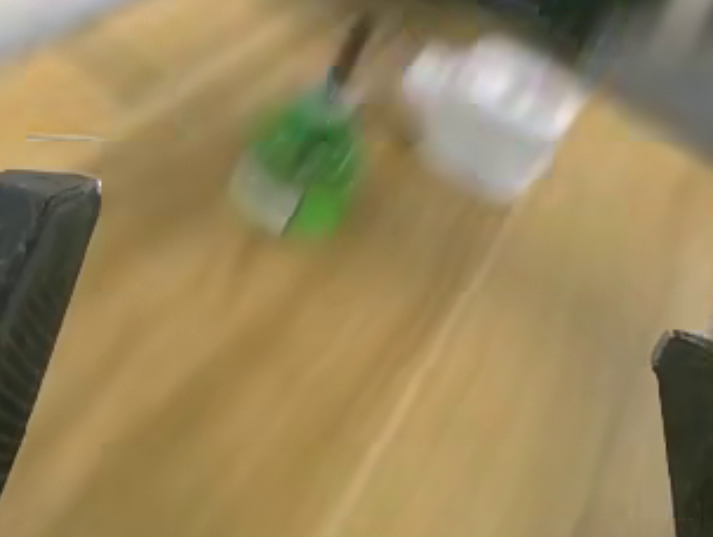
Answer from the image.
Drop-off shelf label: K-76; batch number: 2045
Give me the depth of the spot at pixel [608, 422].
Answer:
12.8 inches
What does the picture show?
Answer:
A motion-blurred view of a light wood-look surface with a green and whitish object, a white object, and dark gripper fingers at the left and right edges.
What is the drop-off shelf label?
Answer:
K-76
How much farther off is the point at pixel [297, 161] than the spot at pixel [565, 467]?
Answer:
2.6 inches
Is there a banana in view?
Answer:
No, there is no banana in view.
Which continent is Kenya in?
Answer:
Africa
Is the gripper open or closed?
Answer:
The gripper is open.
